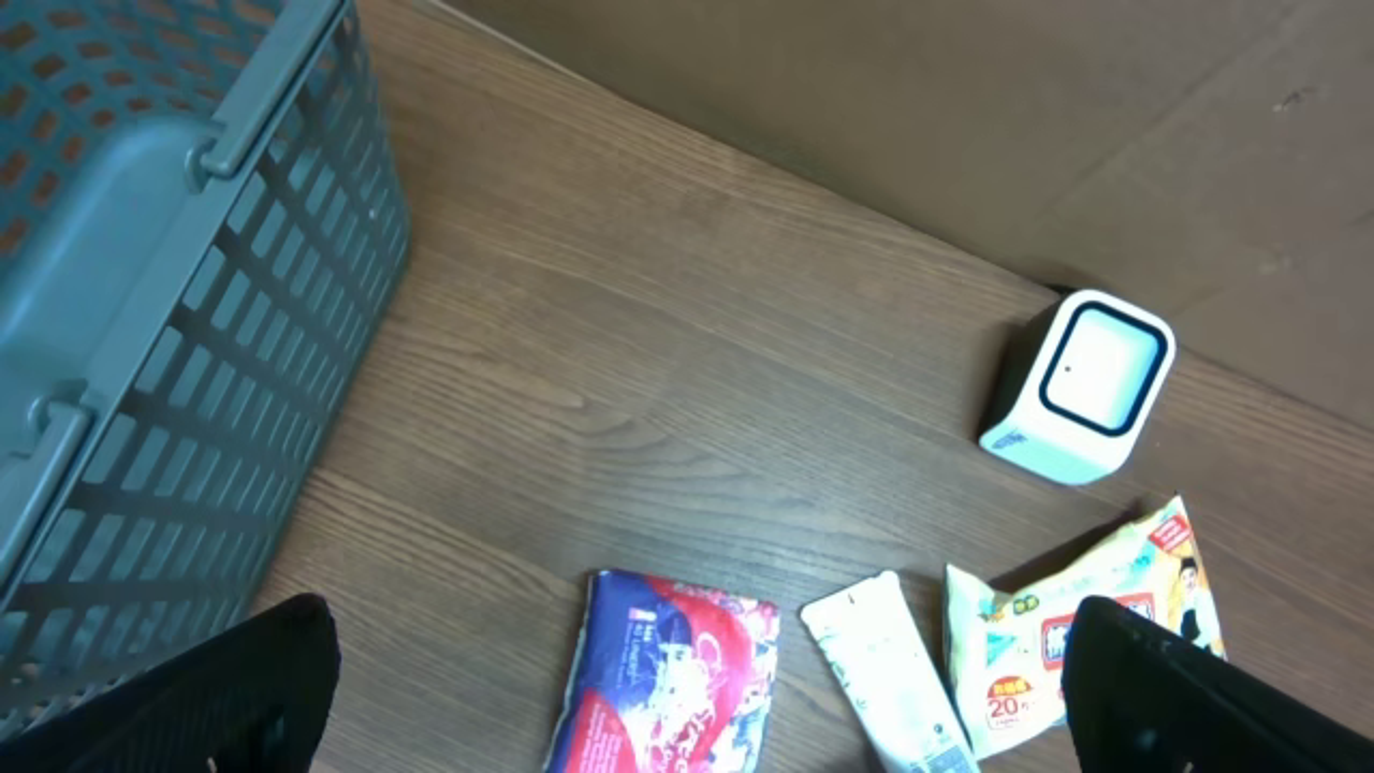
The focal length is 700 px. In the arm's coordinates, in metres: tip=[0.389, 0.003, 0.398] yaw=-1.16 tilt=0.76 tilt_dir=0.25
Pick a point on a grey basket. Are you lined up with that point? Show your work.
Grey basket: at (207, 222)
Spot straight below the gripper: (597, 607)
Error right in the picture ~ -0.154 m
Error up in the picture ~ 0.133 m
Picture right, in the arm's axes = (cos(yaw), sin(yaw)) = (cos(-1.16), sin(-1.16)) = (0.399, -0.917)
Picture up, in the arm's axes = (-sin(yaw), cos(yaw)) = (0.917, 0.399)
Move = error right * picture right + error up * picture up = -0.154 * (0.399, -0.917) + 0.133 * (0.917, 0.399) = (0.061, 0.194) m
Target = tip + move = (0.389, 0.003) + (0.061, 0.194) = (0.450, 0.197) m
Length of the move = sqrt(0.061**2 + 0.194**2) = 0.203 m
Lined up (within 0.02 m)? 0.203 >= 0.02, so no
